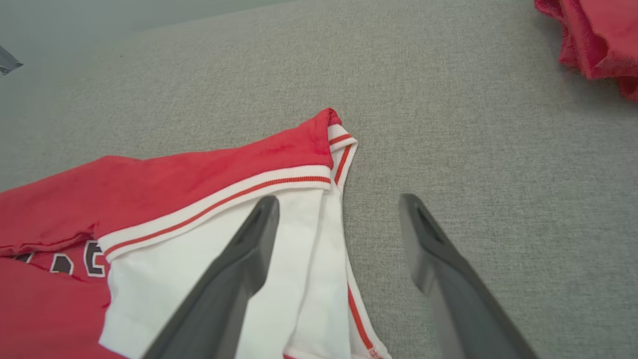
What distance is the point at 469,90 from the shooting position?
0.221 m

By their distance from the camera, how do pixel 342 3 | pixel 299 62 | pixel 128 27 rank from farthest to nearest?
pixel 128 27 > pixel 342 3 > pixel 299 62

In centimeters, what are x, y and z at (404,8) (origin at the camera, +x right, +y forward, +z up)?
(8.8, 30.6, 17.6)

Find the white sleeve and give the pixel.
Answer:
(192, 279)

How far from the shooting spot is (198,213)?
200mm

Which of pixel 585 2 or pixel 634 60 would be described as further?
pixel 585 2

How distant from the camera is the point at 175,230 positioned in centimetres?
19.9

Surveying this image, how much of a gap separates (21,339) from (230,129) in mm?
203

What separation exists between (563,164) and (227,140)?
23.6 cm

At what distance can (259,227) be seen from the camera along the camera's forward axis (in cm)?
9.0

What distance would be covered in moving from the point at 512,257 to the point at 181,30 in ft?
1.483

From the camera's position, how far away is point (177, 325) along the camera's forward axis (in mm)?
62

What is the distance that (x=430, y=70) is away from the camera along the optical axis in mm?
241

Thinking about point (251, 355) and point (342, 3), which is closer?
point (251, 355)

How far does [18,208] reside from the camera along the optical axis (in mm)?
251

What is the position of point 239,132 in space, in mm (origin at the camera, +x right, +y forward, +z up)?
(-65, 253, 39)

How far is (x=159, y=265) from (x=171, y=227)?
0.080ft

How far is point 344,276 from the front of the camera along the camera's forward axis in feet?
0.552
